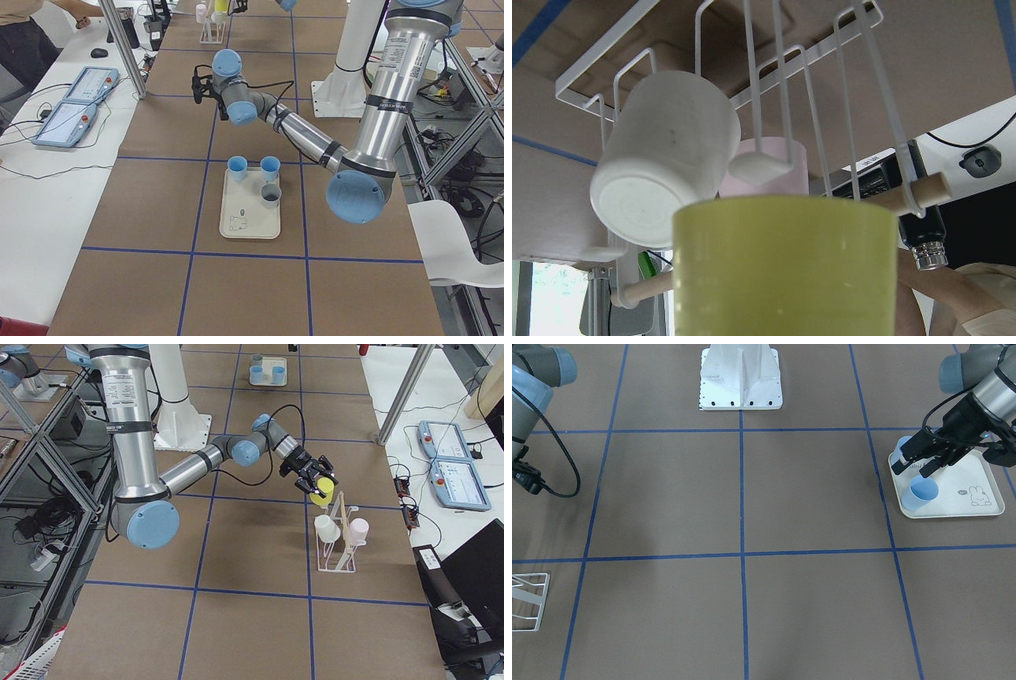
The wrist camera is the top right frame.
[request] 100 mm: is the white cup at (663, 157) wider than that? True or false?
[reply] False.
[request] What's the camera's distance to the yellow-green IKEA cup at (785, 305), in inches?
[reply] Its depth is about 4.3 in.
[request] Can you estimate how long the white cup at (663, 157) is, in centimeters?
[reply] I make the white cup at (663, 157) about 10.3 cm.
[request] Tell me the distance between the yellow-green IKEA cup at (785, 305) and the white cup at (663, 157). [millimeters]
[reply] I'd say 102 mm.
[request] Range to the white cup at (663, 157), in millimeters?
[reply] Close to 184 mm.
